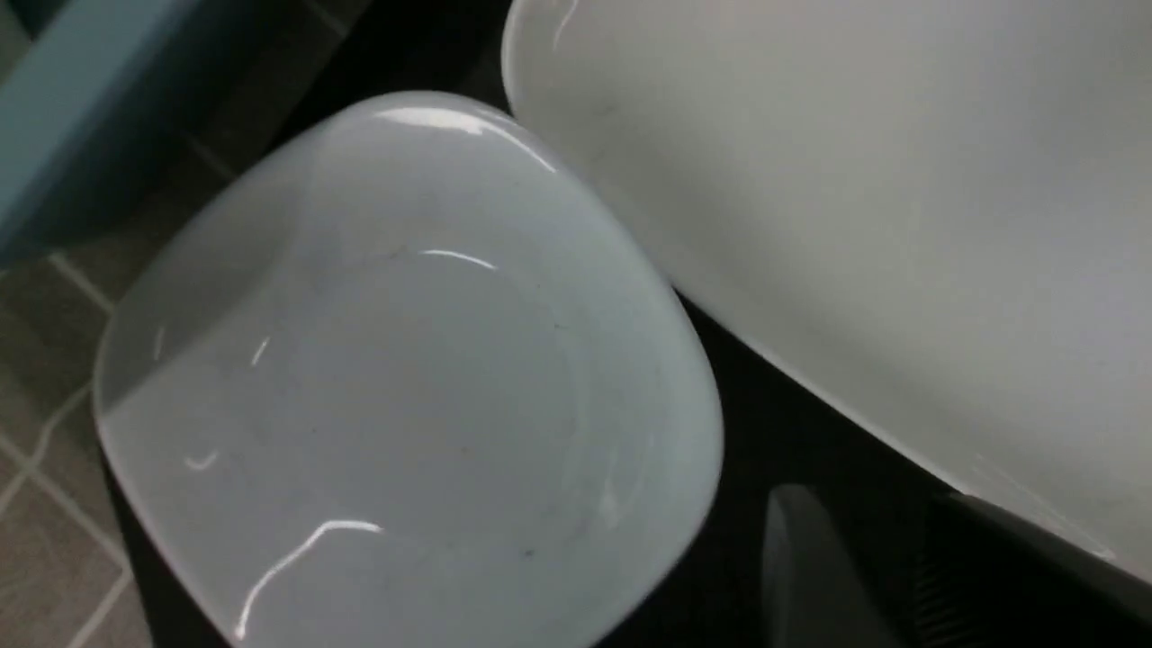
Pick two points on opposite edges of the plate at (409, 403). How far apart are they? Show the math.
True span ≈ 12.0 cm
Edges: (188, 590), (632, 240)
Span in pixels = √((632 - 188)² + (590 - 240)²) = 565 px
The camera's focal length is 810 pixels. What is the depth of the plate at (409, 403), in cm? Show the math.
Depth = focal length × true span / span in pixels = 810 × 12.0 / 565 = 17.2 cm
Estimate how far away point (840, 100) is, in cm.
18.3
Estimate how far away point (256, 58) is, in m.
0.199
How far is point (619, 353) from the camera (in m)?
0.180
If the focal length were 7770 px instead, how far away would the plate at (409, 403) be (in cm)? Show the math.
Depth = focal length × true span / span in pixels = 7770 × 12.0 / 565 = 165.0 cm
